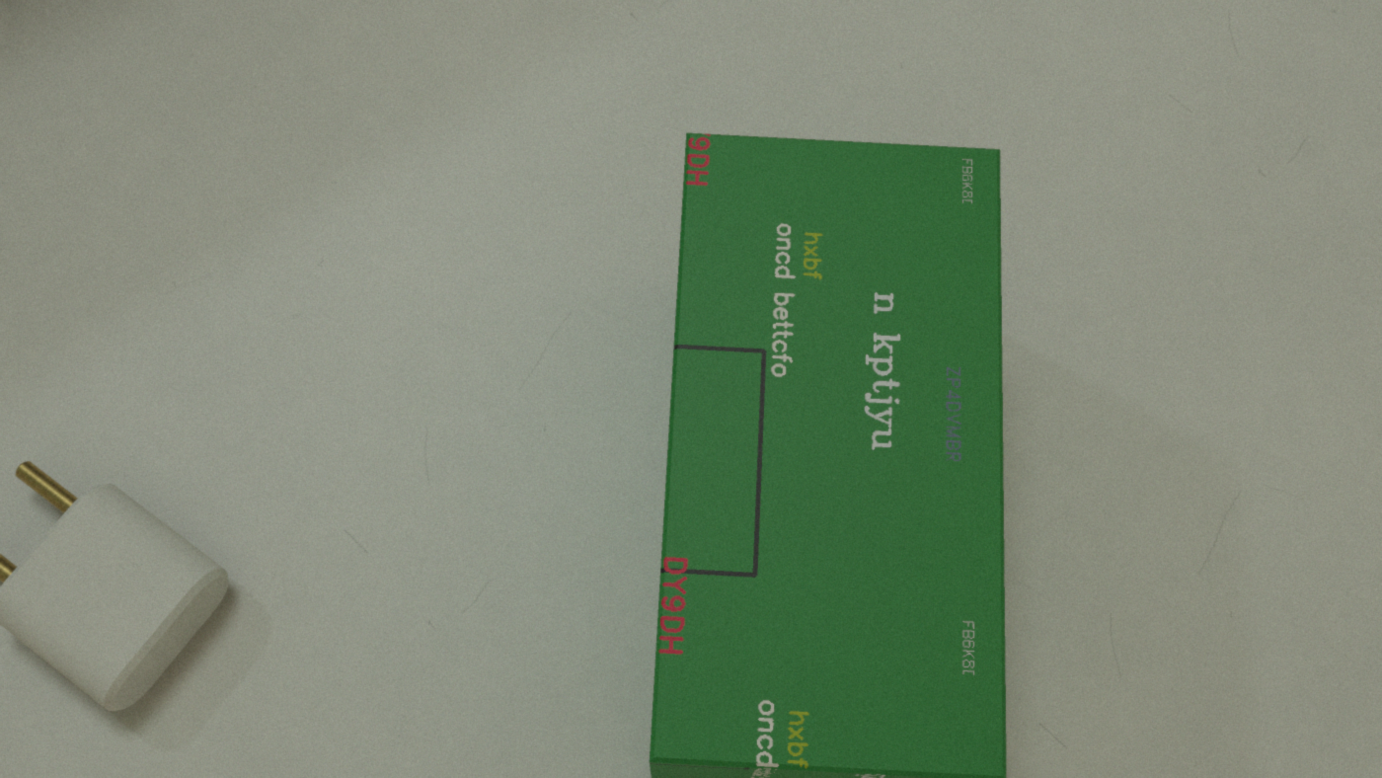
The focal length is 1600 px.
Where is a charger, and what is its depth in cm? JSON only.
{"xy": [107, 591], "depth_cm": 33.6}
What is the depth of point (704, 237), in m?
0.299
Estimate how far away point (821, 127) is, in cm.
39.2
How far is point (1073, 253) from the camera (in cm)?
38.3
